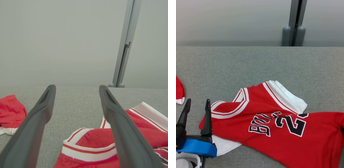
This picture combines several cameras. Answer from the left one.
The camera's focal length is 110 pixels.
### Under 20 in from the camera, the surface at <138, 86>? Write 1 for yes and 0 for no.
0

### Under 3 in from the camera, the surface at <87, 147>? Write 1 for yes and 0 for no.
0

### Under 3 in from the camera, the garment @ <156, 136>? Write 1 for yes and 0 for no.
0

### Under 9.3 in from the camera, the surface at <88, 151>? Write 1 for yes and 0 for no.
1

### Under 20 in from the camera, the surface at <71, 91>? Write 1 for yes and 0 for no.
1

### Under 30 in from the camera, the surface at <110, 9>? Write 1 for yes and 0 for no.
1

